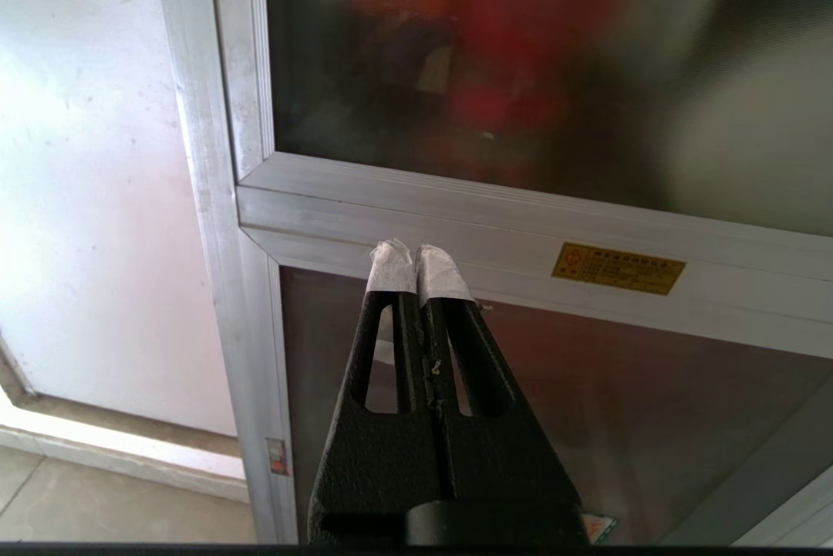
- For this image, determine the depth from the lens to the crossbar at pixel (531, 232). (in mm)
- ~409mm
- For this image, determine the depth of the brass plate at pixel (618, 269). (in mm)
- ~414mm
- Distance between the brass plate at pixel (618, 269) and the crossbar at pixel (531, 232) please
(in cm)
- ~8.0cm
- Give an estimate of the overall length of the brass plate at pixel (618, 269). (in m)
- ~0.098m
